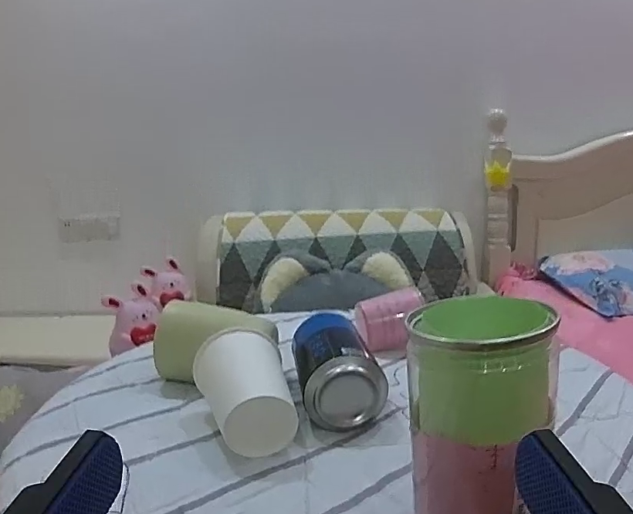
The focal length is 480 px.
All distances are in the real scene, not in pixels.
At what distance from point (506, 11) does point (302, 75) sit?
68.6 centimetres

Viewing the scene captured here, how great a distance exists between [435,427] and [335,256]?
1.051 m

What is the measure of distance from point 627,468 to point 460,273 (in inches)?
39.18

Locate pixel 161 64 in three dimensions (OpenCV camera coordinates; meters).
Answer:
(-0.480, -0.610, 1.354)

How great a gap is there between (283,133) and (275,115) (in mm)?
60

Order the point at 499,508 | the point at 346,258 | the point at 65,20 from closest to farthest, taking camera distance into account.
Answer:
the point at 499,508 → the point at 346,258 → the point at 65,20

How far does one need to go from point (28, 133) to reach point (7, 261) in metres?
0.473

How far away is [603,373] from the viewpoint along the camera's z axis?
1.295 ft

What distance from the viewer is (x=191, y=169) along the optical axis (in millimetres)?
1410

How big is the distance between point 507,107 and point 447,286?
23.88 inches

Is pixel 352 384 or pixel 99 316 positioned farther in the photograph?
pixel 99 316

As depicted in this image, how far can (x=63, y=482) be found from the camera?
3.06 inches

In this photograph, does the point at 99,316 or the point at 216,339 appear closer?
the point at 216,339

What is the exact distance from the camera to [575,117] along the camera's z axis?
4.355 feet

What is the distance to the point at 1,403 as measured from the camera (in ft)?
3.124

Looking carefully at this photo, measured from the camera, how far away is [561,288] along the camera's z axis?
120.6 centimetres

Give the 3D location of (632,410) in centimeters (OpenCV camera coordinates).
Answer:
(26.6, 12.3, 32.0)

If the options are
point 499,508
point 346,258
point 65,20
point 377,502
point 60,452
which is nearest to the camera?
point 499,508

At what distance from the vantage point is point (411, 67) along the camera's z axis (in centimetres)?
132.9

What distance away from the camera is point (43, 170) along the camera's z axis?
4.684 feet

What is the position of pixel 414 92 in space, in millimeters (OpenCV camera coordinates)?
(290, -492, 1342)

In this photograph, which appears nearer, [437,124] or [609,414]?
[609,414]

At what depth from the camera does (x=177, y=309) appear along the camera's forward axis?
16.84 inches
